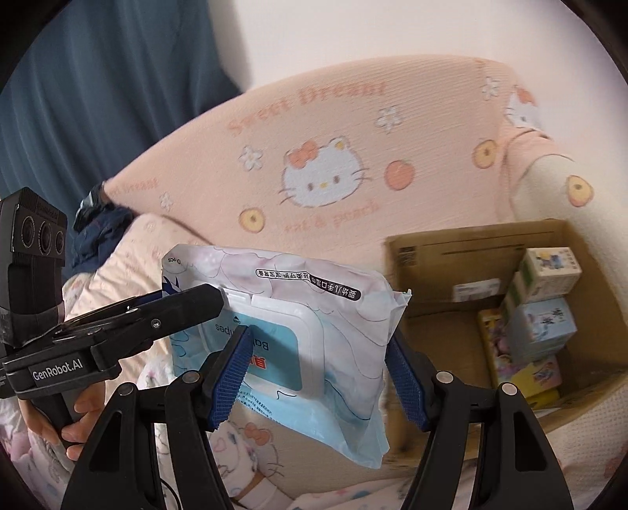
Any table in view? Nope.
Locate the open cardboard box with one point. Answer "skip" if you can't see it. 444,326
